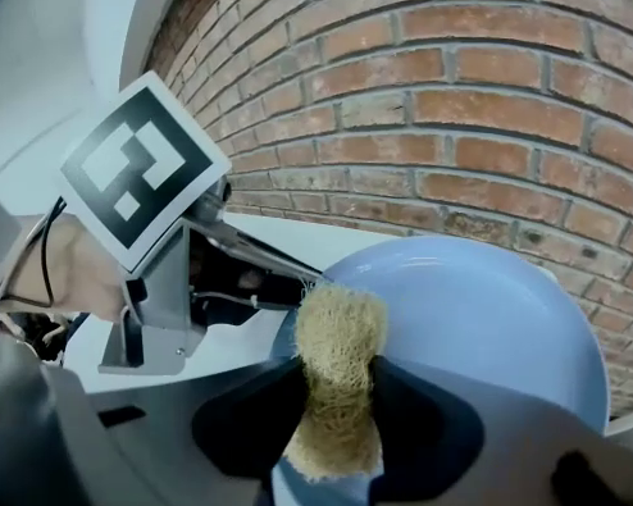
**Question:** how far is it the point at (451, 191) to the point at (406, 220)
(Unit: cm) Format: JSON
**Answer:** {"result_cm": 10.2}

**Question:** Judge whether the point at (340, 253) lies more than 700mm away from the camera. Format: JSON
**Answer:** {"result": false}

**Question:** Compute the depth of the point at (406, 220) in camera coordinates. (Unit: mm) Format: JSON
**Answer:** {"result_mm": 342}

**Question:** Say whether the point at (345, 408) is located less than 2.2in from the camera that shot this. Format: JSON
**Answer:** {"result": false}

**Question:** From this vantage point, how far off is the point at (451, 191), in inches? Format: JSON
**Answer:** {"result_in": 10.0}

